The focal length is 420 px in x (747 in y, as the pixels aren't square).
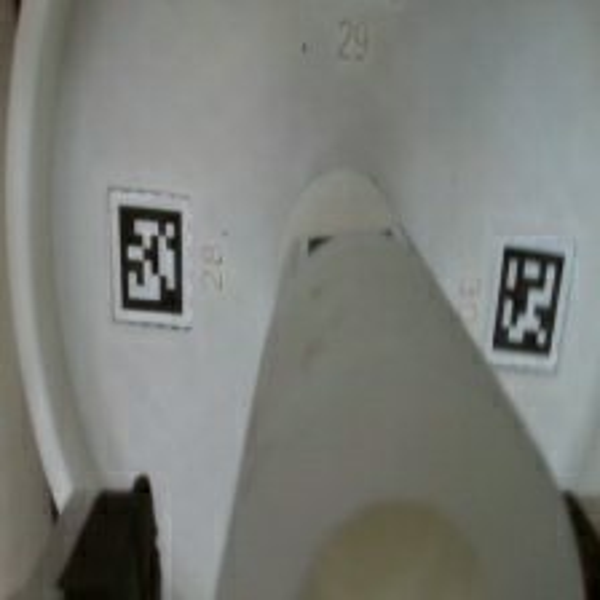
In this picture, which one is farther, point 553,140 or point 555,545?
point 553,140

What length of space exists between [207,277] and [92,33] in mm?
53

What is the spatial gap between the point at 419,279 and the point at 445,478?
0.085ft

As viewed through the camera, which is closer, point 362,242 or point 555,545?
point 555,545

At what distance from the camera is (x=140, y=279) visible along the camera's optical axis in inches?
5.54

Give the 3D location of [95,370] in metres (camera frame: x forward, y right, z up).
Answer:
(0.145, -0.072, -0.015)

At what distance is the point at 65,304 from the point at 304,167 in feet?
0.273

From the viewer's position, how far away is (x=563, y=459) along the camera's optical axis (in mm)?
149

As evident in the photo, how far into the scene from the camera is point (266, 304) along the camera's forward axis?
0.142 metres

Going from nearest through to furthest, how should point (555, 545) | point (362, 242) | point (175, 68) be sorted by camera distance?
point (555, 545) < point (362, 242) < point (175, 68)

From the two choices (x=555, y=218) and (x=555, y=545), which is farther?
(x=555, y=218)

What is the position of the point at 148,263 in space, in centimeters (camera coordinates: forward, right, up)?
(14.0, -5.1, 0.6)

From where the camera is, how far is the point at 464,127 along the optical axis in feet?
0.434

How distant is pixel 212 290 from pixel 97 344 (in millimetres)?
41

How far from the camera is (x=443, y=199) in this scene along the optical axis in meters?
0.136

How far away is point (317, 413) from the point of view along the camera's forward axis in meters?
0.047

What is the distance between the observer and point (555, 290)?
0.140 m

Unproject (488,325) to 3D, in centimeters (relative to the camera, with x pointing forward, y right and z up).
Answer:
(14.3, 6.2, -0.6)

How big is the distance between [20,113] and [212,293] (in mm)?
61

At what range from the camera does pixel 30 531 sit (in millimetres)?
151

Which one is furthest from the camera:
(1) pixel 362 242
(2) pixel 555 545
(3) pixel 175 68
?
(3) pixel 175 68

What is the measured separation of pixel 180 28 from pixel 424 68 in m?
0.074

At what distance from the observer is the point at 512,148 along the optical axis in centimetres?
13.3
